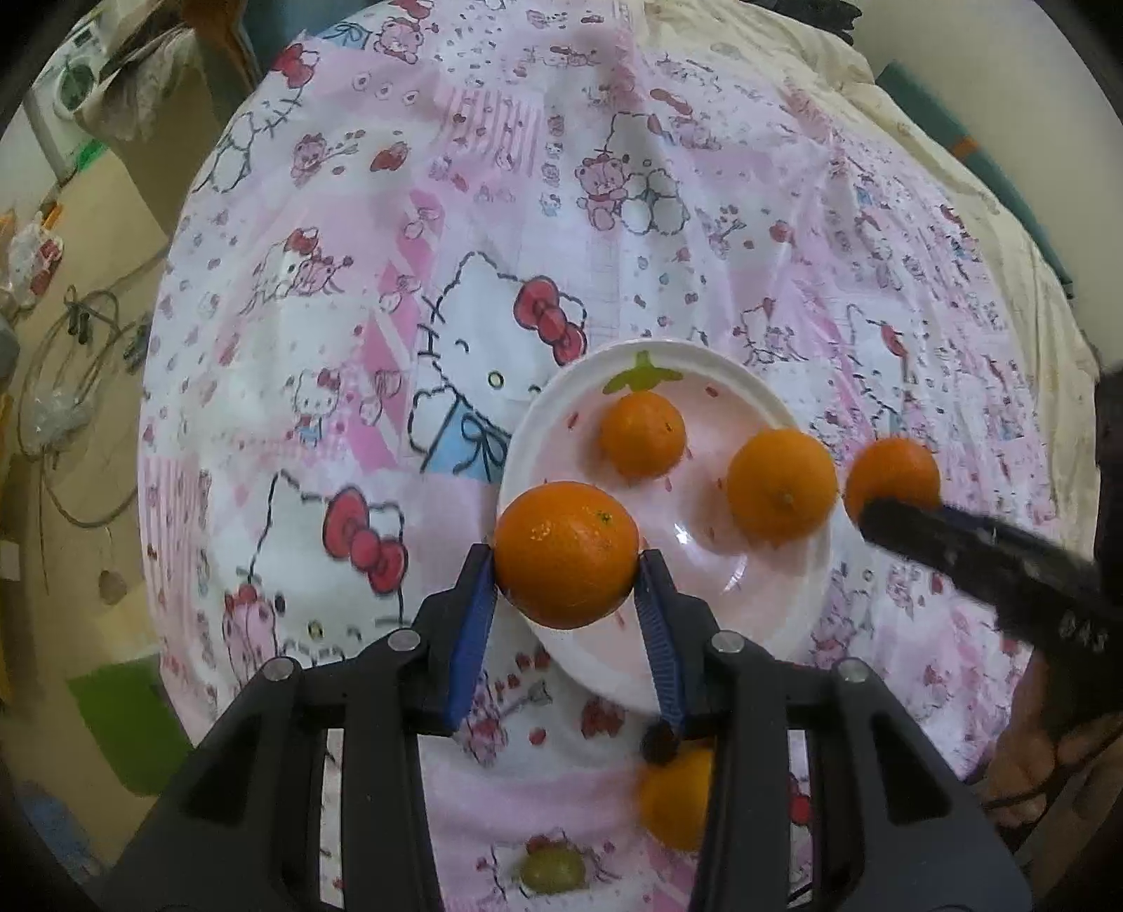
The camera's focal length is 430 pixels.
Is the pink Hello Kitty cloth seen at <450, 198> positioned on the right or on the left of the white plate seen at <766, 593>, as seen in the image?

left

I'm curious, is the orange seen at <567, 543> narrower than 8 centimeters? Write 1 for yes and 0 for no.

1

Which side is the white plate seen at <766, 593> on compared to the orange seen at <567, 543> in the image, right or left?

right

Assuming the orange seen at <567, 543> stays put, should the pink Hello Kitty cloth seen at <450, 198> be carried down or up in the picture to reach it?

down

